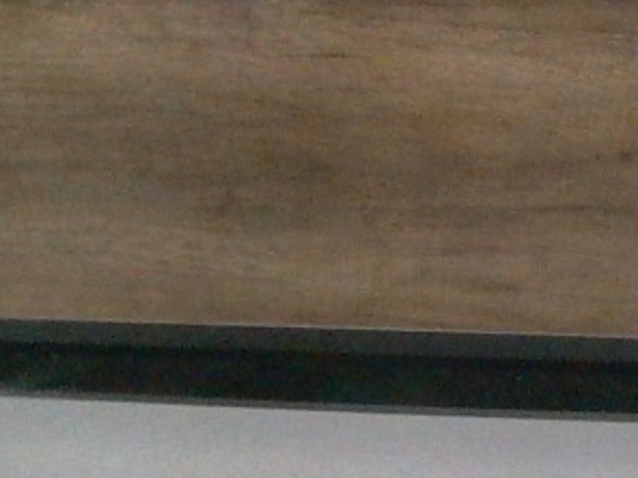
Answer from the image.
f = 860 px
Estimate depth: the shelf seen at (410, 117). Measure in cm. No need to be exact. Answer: About 81 cm from the camera.
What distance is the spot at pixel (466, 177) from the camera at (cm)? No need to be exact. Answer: That's 83 cm.
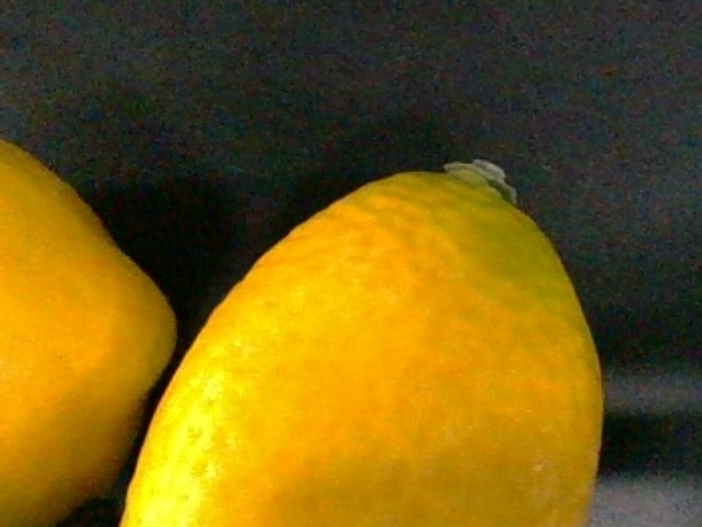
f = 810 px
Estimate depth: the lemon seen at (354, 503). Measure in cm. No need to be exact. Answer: About 7 cm from the camera.
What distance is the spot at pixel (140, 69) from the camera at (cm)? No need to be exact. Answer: That's 14 cm.
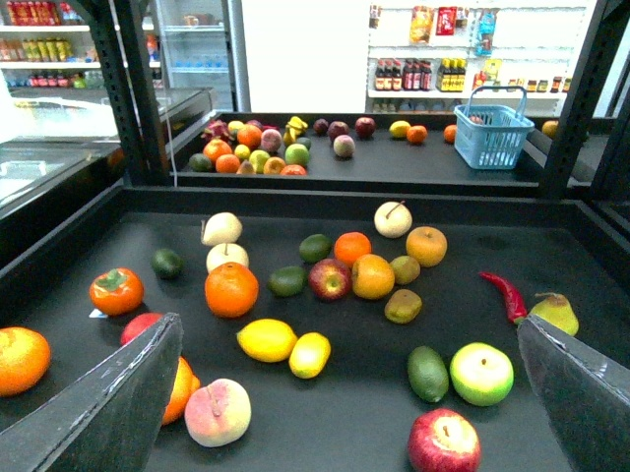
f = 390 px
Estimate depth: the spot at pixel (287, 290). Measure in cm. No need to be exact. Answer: About 76 cm from the camera.
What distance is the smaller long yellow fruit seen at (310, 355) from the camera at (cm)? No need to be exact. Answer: That's 59 cm.
